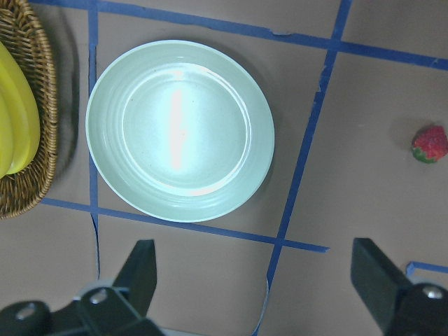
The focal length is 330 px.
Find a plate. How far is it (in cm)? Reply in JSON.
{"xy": [179, 125], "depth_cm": 35.7}
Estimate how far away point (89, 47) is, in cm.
33.5
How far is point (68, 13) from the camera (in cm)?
32.3
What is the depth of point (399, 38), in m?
0.311
